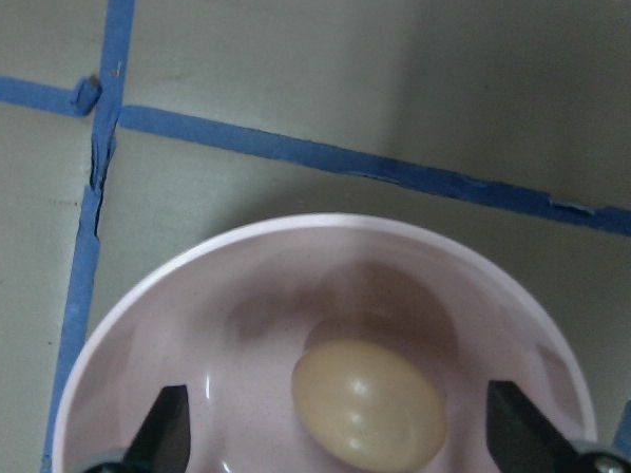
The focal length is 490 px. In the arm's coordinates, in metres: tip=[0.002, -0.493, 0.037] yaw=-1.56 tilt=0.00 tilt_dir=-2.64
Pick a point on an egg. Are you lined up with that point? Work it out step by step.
Egg: at (368, 403)
Where the gripper would land: (331, 381)
Error right in the picture ≈ 0.013 m
Error up in the picture ≈ -0.006 m
Picture right, in the arm's axes = (cos(yaw), sin(yaw)) = (cos(-1.56), sin(-1.56)) = (0.011, -1.000)
Picture up, in the arm's axes = (-sin(yaw), cos(yaw)) = (1.000, 0.011)
Move = error right × picture right + error up × picture up = 0.013 × (0.011, -1.000) + (-0.006) × (1.000, 0.011) = (-0.006, -0.013) m
New position = tip + move = (0.002, -0.493) + (-0.006, -0.013) = (-0.004, -0.506) m
Distance to move = √((-0.006)² + (-0.013)²) = 0.014 m
Lined up (within 0.02 m)? 0.014 < 0.02, so yes
